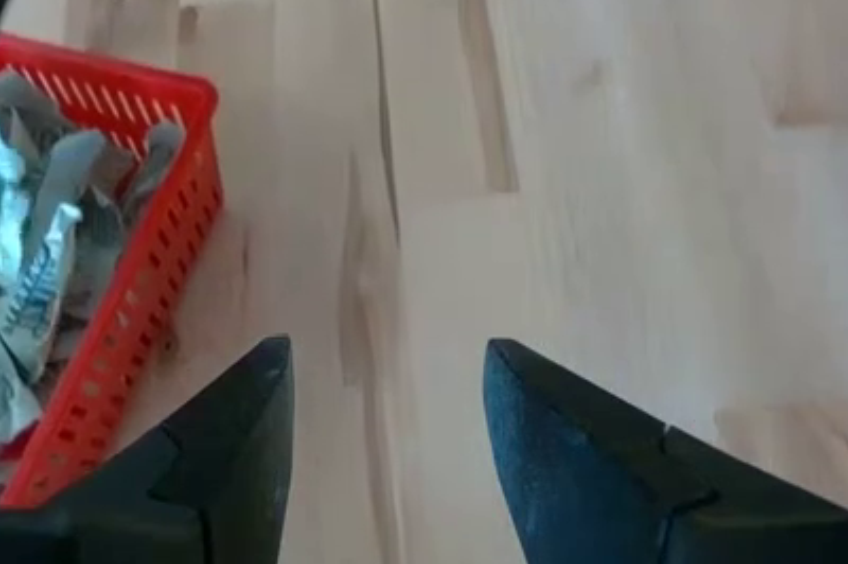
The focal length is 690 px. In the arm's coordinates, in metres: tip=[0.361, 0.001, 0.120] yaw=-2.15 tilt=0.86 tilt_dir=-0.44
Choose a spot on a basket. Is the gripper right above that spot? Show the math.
Basket: at (153, 242)
Where the gripper would land: (426, 486)
Error right in the image ~ -0.072 m
Error up in the image ~ 0.063 m
Image right, in the arm's axes = (cos(yaw), sin(yaw)) = (cos(-2.15), sin(-2.15)) = (-0.547, -0.837)
Image up, in the arm's axes = (-sin(yaw), cos(yaw)) = (0.837, -0.547)
Move = error right * image right + error up * image up = -0.072 * (-0.547, -0.837) + 0.063 * (0.837, -0.547) = (0.092, 0.026) m
New position = tip + move = (0.361, 0.001) + (0.092, 0.026) = (0.453, 0.027) m
Length of the move = sqrt(0.092**2 + 0.026**2) = 0.096 m
Lined up (within 0.02 m)? 0.096 >= 0.02, so no
